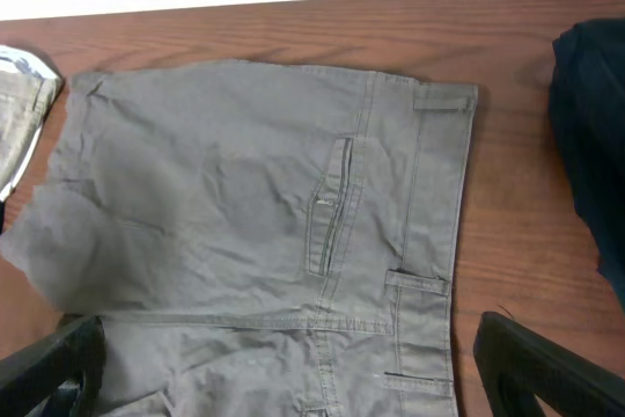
fingertip approach offset of the navy garment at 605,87 = 0.191 m
fingertip-to-navy garment lateral offset = 0.214 m right
viewer distance to the grey shorts at 237,224 = 0.387 m
the grey shorts at 237,224 left/right from fingers = 0.052 m left
